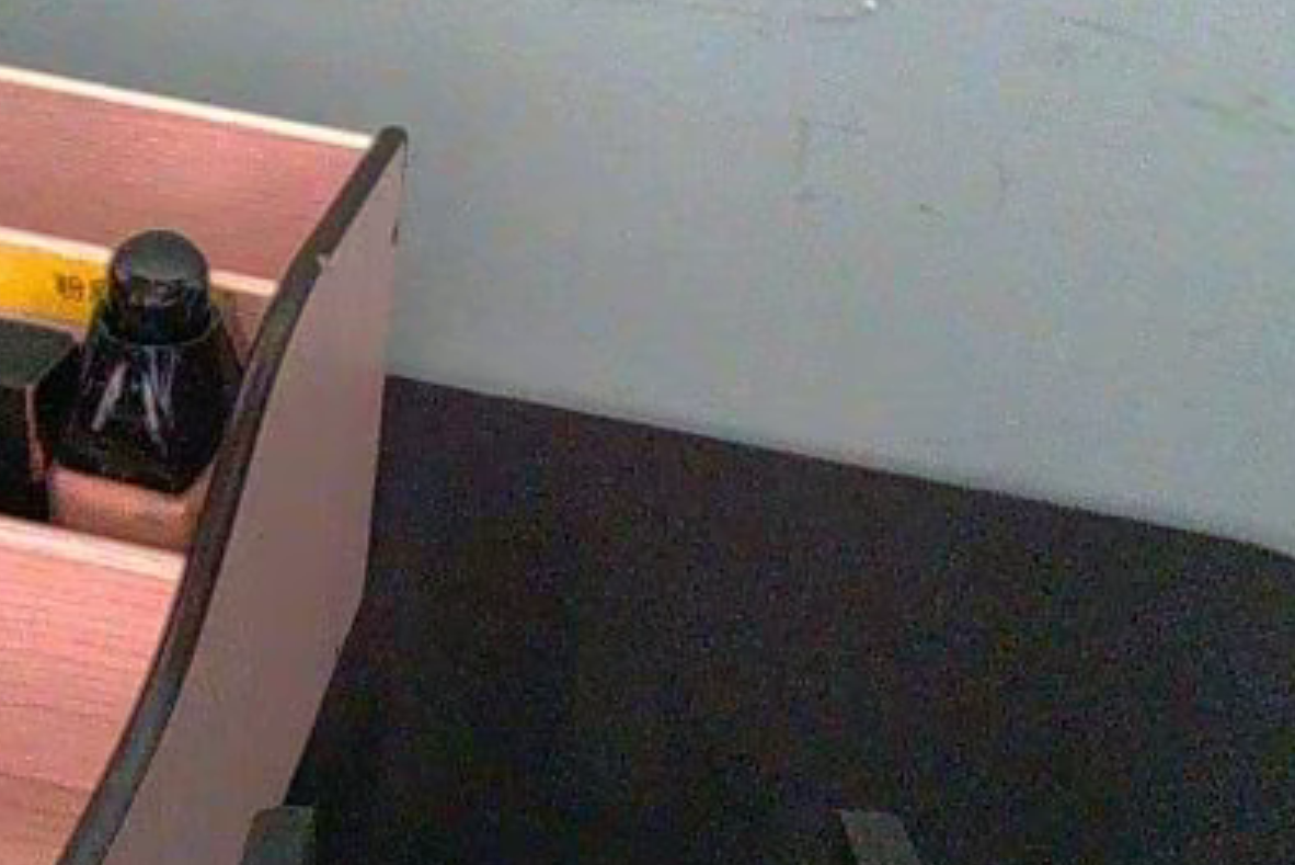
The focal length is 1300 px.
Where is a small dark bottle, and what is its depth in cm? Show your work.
Position in the image: (156, 356)
Edges: (131, 480), (192, 245)
Apparent size = sqrt((192 - 131)**2 + (480 - 245)**2) = 243 px
Real size ~ 4.2 cm
Depth = focal length * real size / apparent size = 1300 * 4.2 / 243 = 22.5 cm
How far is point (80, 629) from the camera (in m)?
0.219
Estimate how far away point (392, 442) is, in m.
0.429
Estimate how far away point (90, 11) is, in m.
0.410
